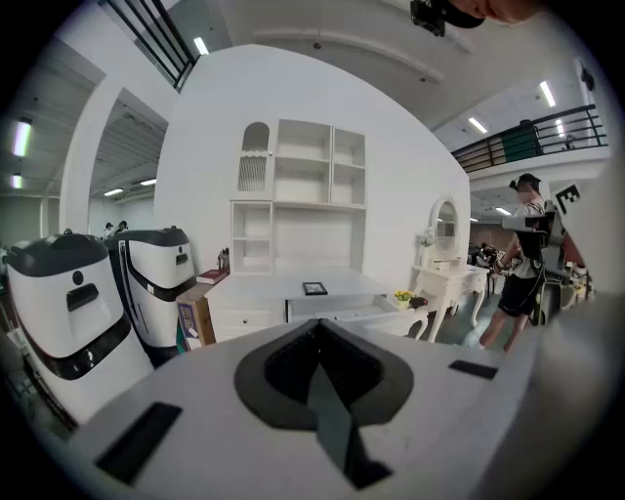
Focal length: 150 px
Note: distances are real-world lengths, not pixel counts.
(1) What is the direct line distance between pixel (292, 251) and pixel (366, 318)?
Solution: 0.88 m
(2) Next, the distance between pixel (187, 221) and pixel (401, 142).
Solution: 2.34 m
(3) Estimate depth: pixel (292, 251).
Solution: 1.28 m
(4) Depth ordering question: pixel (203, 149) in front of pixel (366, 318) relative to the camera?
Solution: no
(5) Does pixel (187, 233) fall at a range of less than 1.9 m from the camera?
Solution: yes
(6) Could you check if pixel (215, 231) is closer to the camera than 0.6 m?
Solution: no
